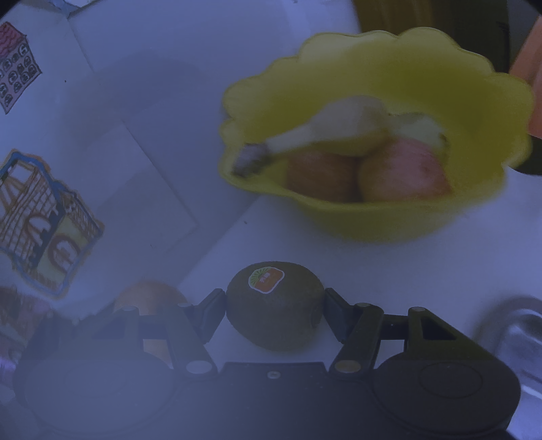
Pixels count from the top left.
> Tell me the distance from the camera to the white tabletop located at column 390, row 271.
0.163 metres
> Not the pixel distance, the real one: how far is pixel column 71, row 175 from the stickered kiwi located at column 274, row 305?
0.156 metres
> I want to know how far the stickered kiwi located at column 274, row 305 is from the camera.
0.118 metres
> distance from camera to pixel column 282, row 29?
0.200 metres
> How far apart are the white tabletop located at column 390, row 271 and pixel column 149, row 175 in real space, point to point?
0.190 metres
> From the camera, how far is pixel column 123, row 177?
0.158 metres
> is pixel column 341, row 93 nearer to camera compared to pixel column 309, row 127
no
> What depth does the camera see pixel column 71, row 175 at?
0.128 metres
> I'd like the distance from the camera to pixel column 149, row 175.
0.174 metres
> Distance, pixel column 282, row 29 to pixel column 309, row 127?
0.190 metres
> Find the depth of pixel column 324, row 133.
0.104 metres
